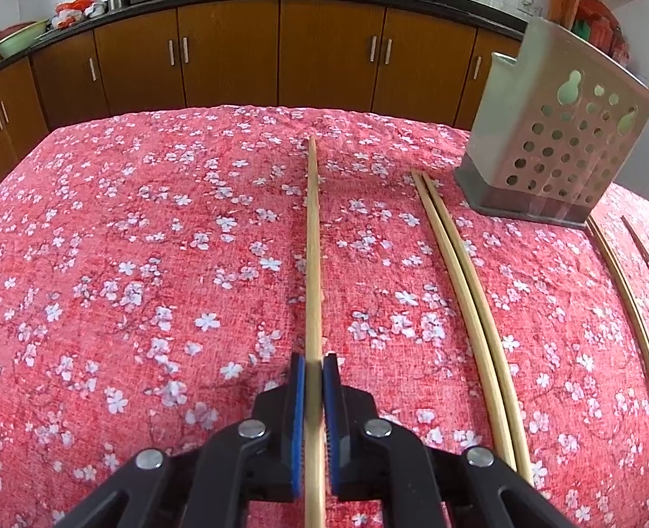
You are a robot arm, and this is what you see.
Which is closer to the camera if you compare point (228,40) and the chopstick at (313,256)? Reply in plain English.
Pretty sure it's the chopstick at (313,256).
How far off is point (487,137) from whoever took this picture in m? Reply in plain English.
Close to 0.196m.
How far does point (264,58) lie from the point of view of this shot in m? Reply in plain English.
Point (264,58) sits about 1.068m away.
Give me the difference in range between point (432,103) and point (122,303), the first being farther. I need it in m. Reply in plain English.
1.094m.
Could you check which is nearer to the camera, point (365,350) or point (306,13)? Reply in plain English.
Point (365,350) is in front.
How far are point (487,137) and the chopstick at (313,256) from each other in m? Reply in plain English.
It's about 0.148m.
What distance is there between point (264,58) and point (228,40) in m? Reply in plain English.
Around 0.157m, point to point.
